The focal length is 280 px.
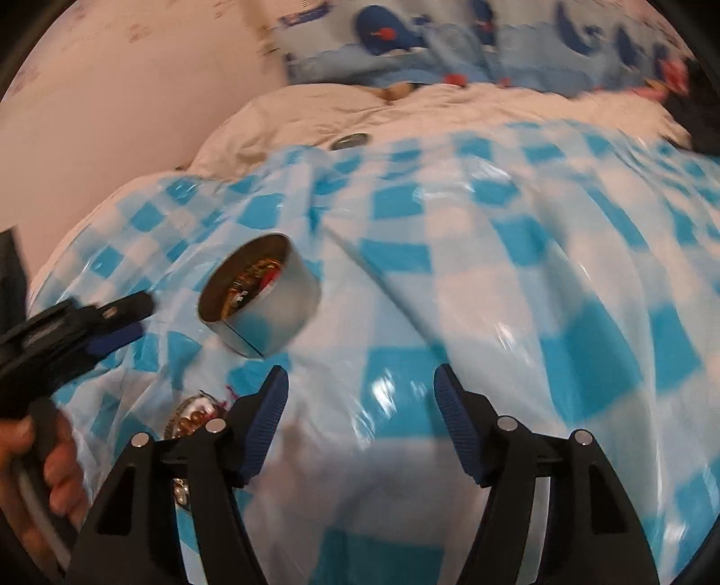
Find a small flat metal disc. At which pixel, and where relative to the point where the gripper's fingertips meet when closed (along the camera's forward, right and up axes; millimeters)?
(350, 141), offset (484, -32, 437)

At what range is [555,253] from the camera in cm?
15.3

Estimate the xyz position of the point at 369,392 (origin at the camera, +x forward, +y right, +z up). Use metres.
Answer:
(0.154, 0.004, -0.053)

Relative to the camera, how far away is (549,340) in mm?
133

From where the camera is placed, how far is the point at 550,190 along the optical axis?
0.192 meters

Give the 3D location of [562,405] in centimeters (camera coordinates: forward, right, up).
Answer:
(10.9, 10.4, -5.4)

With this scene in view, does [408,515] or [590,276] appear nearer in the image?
[408,515]

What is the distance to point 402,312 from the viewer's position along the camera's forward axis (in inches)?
7.23

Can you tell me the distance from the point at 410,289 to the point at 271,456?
0.138m

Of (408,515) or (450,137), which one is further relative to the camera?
(450,137)

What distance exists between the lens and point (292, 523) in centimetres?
10.5

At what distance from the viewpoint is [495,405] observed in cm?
12.1

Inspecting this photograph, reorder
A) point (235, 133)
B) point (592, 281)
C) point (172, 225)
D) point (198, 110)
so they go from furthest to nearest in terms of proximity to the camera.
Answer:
point (198, 110) → point (235, 133) → point (172, 225) → point (592, 281)

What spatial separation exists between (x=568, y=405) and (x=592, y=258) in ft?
0.313

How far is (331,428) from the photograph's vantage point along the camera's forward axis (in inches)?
5.69

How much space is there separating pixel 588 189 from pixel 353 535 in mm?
289

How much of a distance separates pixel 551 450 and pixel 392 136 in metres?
0.662

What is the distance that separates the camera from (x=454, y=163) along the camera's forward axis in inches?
12.10

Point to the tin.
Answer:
(266, 297)
